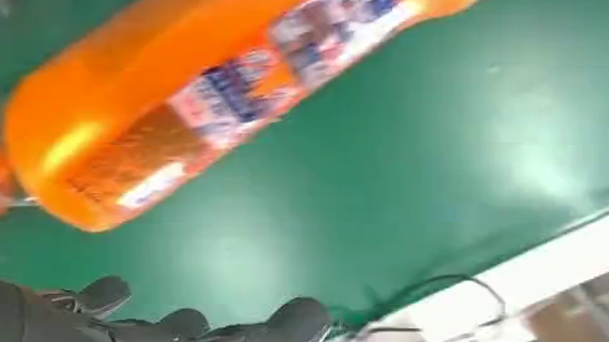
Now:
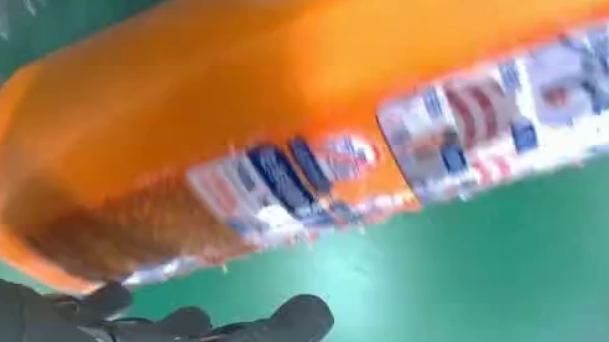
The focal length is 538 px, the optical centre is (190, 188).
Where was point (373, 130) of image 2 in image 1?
[266, 43]
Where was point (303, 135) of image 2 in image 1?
[234, 57]
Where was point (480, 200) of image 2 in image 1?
[334, 107]
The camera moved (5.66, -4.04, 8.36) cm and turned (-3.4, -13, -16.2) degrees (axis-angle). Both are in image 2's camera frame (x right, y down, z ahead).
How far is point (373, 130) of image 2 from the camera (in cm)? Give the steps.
In image 1: (266, 43)
Lens distortion: small
With the camera's turn undone = (266, 43) rotated by (3.4, 13, 16.2) degrees = (445, 45)
Parallax in y = 45 - 130 = -85 px
Pixels from centre = 45 - 188 = -143 px
Depth = (focal length · move down - pixels from centre · move ahead) / parallax = (538 · (-4.04) - (-143) · 8.36) / (-85) = (-2173.52 - (-1195.48)) / (-85) = -978.04 / (-85) = 11.5 cm
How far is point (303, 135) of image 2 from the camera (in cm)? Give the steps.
In image 1: (234, 57)
Lens distortion: small
With the camera's turn undone = (234, 57) rotated by (3.4, 13, 16.2) degrees = (405, 52)
Parallax in x = 405 - 303 = 102 px
Pixels from centre = 405 - 190 = 215 px
Depth = (focal length · move right - pixels from centre · move ahead) / parallax = (538 · 5.66 - 215 · 8.36) / 102 = (3045.08 - 1797.4) / 102 = 1247.68 / 102 = 12.2 cm
